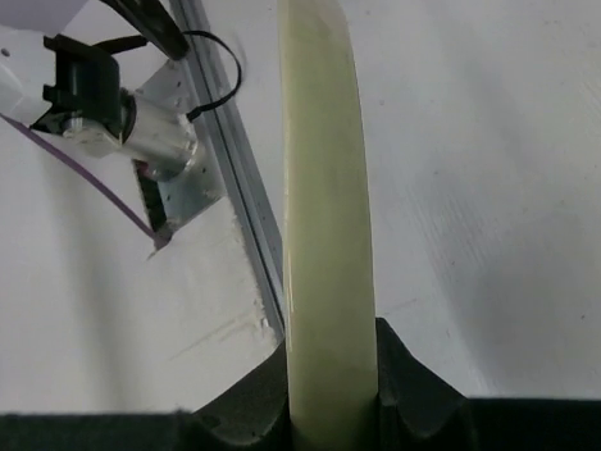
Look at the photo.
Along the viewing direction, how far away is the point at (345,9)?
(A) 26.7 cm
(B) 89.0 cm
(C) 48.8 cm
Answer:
C
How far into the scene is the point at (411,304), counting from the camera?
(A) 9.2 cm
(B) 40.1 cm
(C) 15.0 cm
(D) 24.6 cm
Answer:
B
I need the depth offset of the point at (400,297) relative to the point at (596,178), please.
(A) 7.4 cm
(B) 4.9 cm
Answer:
A
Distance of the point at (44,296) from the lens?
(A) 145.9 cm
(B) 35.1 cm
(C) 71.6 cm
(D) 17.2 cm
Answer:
C
